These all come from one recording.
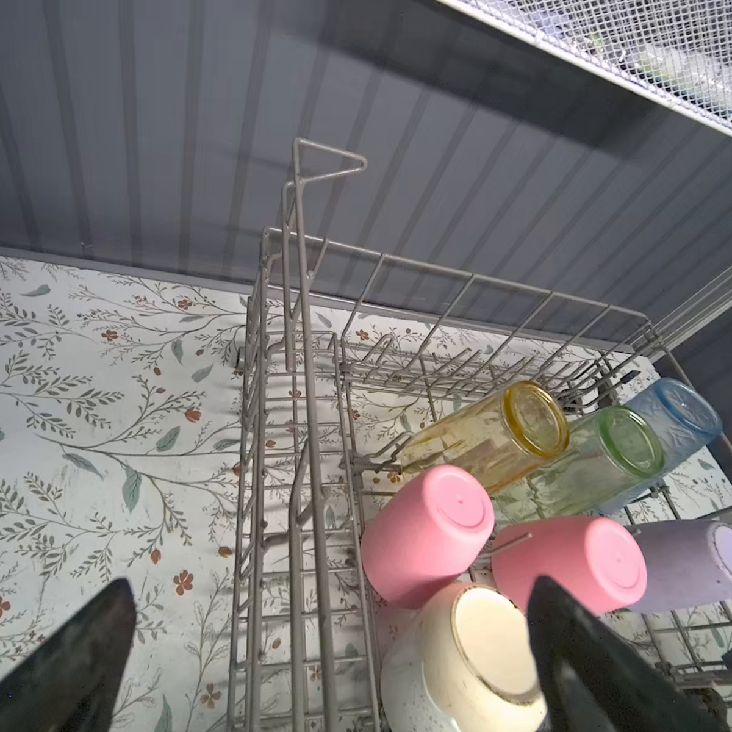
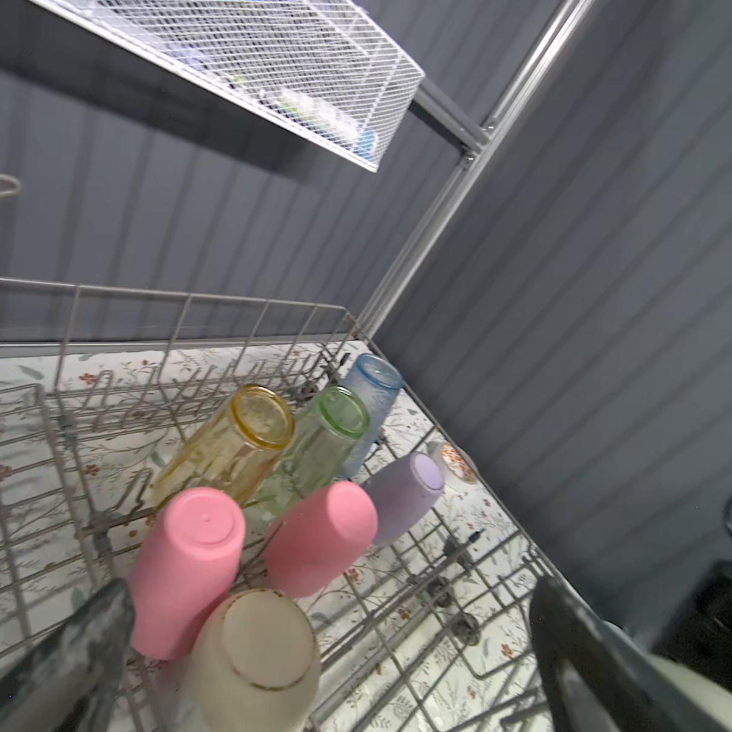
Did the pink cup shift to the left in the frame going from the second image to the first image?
No.
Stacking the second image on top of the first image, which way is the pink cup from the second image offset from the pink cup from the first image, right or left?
Left.
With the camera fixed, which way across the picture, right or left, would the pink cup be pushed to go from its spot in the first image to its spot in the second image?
Left.
